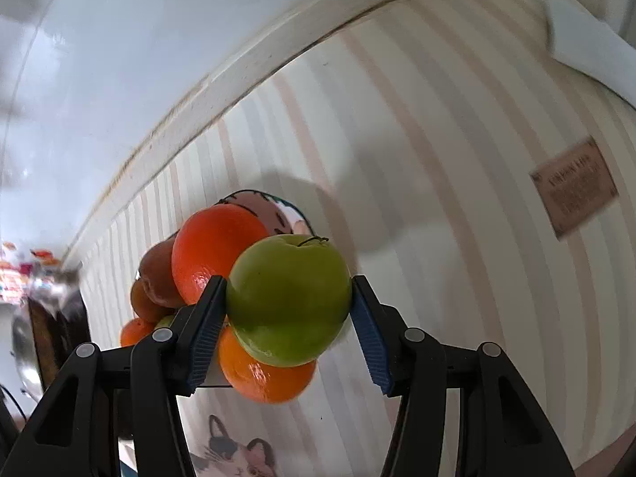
To turn away from the brown fruit located at x=154, y=267, should the wrist camera pan left or right?

right

Suppose a laser rangefinder on the camera measures both. Which reflection returns later, the green apple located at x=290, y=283 or the small orange located at x=218, y=232?

the small orange

To slide the small orange located at x=218, y=232 away from the centre of the photo, which side of it should you push on, left or right?

right

Is it correct to say that the brown fruit located at x=154, y=267 sits farther from the camera than the green apple?

yes

Is the green apple the wrong answer to 'which is more to the left in this image, the green apple or the brown fruit located at x=154, y=267?'

yes

